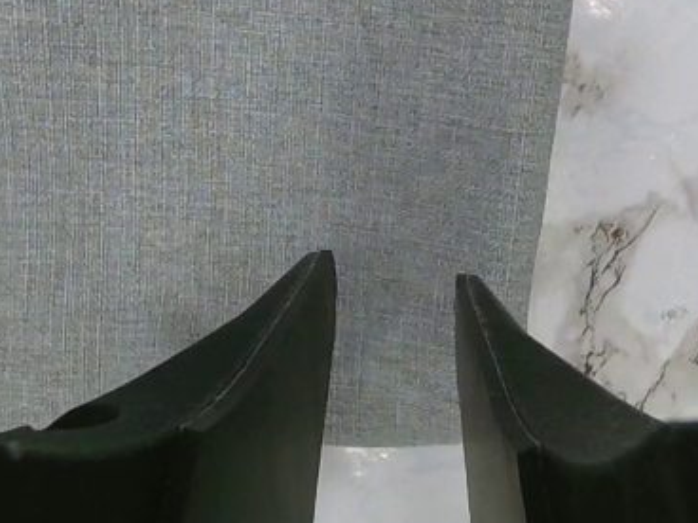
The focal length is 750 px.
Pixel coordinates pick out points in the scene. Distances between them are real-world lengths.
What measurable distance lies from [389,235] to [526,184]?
3.6 centimetres

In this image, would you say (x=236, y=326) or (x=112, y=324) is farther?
(x=112, y=324)

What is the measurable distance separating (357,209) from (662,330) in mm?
93

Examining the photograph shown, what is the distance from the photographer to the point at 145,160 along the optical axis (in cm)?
18.7

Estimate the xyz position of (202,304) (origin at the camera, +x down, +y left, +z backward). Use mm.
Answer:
(11, 37, -197)

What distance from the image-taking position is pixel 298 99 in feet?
0.59

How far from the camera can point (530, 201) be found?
179 millimetres

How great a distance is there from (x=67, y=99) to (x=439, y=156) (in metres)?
0.09

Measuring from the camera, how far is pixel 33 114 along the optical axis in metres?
0.18

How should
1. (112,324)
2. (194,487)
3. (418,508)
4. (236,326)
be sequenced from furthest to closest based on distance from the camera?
1. (418,508)
2. (112,324)
3. (236,326)
4. (194,487)

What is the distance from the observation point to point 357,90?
0.592ft

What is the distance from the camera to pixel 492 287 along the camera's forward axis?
0.595 feet

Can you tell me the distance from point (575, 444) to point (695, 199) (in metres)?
0.14

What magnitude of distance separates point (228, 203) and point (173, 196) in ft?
0.04

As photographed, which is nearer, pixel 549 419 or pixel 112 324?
pixel 549 419

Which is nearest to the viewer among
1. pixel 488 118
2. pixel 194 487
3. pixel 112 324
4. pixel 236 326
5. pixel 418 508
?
pixel 194 487

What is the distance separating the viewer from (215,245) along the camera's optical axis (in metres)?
0.19

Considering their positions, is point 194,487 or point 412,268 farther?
point 412,268

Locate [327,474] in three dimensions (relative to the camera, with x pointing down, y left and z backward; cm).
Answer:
(6.0, 0.6, -21.7)

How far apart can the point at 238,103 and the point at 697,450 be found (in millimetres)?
162

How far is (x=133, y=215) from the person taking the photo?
0.19 m

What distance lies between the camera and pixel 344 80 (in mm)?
180

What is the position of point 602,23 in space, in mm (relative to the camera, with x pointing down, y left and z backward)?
(-59, -63, -175)
